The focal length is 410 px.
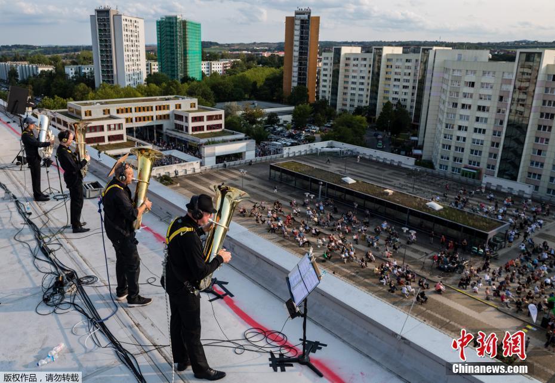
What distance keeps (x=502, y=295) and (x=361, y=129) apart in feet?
139

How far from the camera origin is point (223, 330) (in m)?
5.51

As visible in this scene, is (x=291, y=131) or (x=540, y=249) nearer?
(x=540, y=249)

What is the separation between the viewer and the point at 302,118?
76.5 metres

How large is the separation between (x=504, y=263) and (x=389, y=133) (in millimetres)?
53680

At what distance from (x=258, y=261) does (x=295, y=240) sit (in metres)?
21.9

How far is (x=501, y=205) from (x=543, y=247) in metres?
9.58

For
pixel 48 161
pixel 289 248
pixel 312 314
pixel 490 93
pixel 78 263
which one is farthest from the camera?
pixel 490 93

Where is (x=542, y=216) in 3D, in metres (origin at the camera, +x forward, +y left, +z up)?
(34.06, -22.14, -2.07)

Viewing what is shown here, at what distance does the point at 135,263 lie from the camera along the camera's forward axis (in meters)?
6.02

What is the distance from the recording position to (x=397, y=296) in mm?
22031

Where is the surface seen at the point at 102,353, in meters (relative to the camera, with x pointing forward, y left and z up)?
(4.95, 2.12, -1.97)

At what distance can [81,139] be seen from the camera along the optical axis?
34.9ft

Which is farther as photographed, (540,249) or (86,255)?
(540,249)

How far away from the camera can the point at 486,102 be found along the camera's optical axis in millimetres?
46500

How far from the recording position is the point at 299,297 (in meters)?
4.93

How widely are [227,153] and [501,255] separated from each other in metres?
29.9

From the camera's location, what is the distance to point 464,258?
26.8 m

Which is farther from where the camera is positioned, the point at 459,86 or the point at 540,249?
the point at 459,86

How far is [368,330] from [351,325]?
0.81 ft

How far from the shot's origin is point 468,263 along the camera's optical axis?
25.9 m

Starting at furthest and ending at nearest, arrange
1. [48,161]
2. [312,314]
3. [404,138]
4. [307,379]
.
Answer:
[404,138], [48,161], [312,314], [307,379]

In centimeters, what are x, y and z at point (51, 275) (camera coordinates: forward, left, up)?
(666, 370, -138)
